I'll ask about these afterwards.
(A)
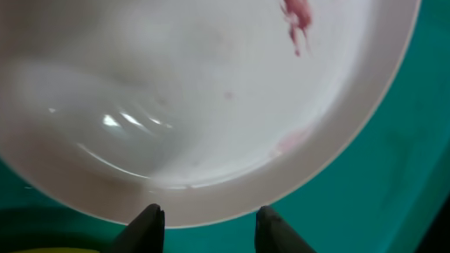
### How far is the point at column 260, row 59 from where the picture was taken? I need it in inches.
5.7

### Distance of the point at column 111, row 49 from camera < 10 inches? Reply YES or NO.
YES.

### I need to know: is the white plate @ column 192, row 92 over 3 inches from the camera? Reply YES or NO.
YES.

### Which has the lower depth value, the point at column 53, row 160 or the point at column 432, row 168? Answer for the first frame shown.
point at column 53, row 160

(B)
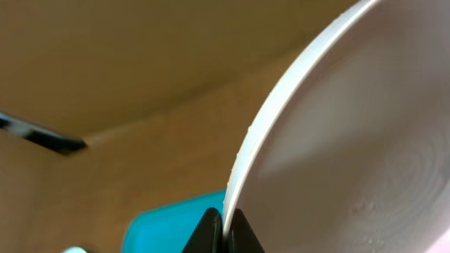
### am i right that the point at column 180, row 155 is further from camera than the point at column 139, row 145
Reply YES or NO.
NO.

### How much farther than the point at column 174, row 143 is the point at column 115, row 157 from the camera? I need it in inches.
4.4

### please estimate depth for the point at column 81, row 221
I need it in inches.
25.3

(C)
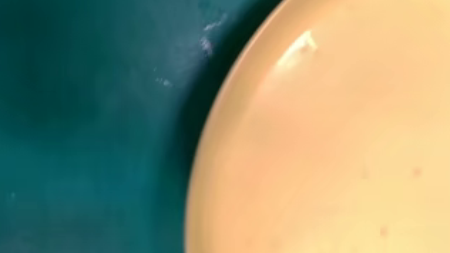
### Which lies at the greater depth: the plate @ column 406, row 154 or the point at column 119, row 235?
plate @ column 406, row 154

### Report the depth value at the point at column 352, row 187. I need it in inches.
6.5

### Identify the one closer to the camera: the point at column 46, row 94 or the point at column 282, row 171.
point at column 46, row 94

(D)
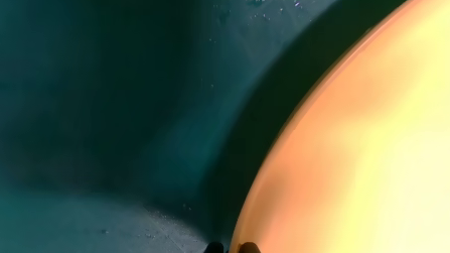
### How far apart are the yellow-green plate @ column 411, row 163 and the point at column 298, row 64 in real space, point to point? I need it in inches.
2.0

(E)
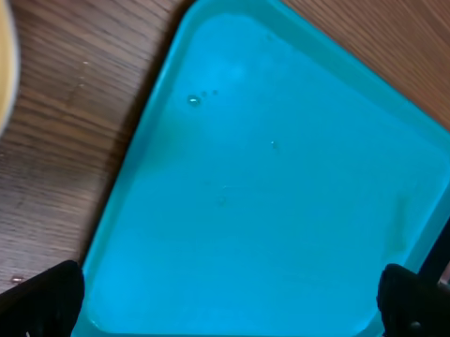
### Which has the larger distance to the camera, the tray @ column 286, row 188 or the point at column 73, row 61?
tray @ column 286, row 188

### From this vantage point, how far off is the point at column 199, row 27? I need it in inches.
8.1

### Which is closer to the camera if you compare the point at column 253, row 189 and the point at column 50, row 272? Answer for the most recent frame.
point at column 50, row 272

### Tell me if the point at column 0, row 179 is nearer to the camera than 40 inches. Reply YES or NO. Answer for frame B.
YES.

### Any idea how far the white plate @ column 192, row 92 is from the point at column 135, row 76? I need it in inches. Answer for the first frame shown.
1.1

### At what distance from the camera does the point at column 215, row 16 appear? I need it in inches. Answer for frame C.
5.8

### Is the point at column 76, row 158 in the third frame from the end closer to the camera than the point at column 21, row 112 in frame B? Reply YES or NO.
YES.

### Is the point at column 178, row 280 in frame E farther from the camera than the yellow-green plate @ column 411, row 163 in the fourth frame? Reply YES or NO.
YES.

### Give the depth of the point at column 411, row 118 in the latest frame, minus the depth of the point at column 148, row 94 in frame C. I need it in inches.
6.6

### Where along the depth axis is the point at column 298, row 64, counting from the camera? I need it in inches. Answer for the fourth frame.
3.3

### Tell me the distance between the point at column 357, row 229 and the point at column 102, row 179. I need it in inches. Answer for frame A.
8.7

